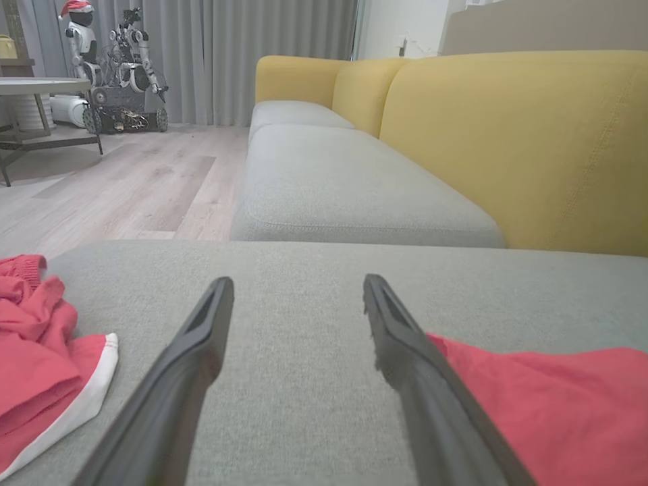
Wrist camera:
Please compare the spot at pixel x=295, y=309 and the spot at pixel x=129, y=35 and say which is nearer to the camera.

The spot at pixel x=295, y=309

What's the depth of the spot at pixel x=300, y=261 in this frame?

0.41 meters

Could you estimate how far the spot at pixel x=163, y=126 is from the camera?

2.95 meters

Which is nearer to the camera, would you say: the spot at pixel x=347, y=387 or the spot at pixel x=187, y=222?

The spot at pixel x=347, y=387

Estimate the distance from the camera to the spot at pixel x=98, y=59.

2.87 meters

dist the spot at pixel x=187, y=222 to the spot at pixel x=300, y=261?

1.07 meters

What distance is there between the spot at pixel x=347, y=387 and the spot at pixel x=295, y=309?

0.10 meters

